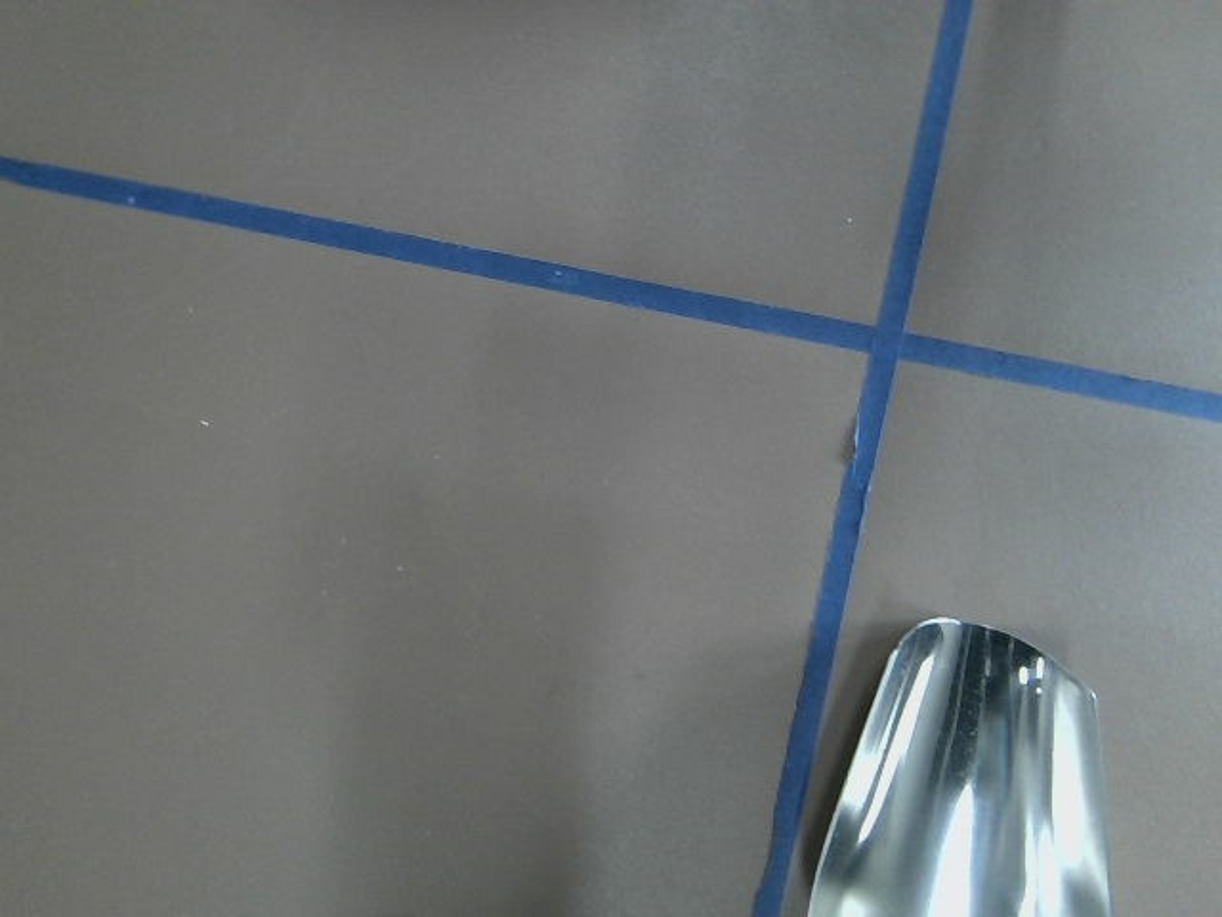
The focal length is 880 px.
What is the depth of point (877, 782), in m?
0.31
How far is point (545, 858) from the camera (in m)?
0.32
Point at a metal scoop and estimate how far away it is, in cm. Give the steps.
Location: (965, 784)
Endpoints: (848, 767), (1100, 767)
Size in pixels = 1100 - 848 = 252 px
True size ≈ 8.7 cm
Depth = focal length × true size / size in pixels = 880 × 8.7 / 252 = 30.4 cm
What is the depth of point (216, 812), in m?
0.33
